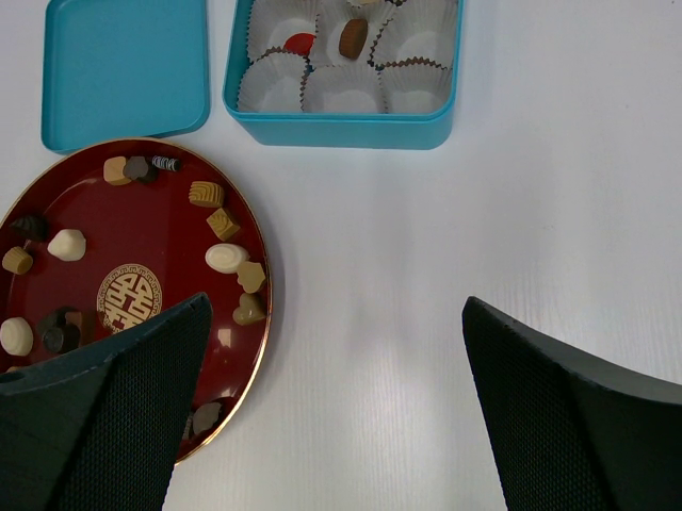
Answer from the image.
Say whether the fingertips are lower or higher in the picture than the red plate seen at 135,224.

Lower.

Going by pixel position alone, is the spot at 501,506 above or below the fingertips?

Below.

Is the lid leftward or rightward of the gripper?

left

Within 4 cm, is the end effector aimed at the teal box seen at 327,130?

No.

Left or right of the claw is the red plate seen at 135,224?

left

